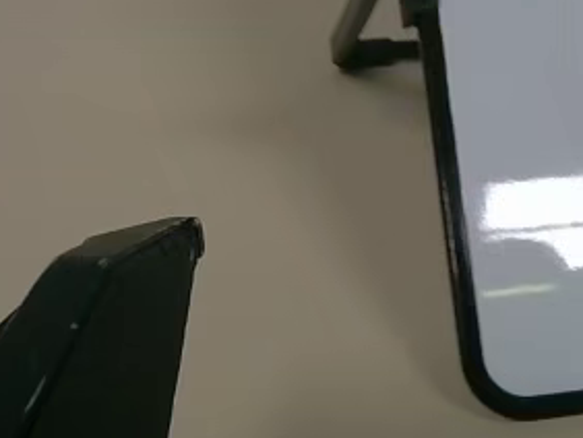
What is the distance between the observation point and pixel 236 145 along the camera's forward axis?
0.830 feet

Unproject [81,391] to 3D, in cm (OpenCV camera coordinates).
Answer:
(-1.7, 1.4, 7.1)

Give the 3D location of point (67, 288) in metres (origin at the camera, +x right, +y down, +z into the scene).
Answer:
(-0.020, 0.006, 0.076)

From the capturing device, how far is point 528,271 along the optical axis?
172mm

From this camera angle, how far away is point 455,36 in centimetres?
18.4

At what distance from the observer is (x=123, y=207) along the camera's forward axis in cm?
23.8

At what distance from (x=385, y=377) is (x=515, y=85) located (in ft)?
0.238

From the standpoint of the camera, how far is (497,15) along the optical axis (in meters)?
0.186

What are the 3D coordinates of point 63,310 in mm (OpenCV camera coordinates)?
(-19, 8, 74)

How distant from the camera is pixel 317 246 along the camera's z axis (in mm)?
219

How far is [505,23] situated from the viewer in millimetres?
185

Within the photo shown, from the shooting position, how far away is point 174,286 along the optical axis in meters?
0.097

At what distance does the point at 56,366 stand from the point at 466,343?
11.5 cm

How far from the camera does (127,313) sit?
0.265 ft
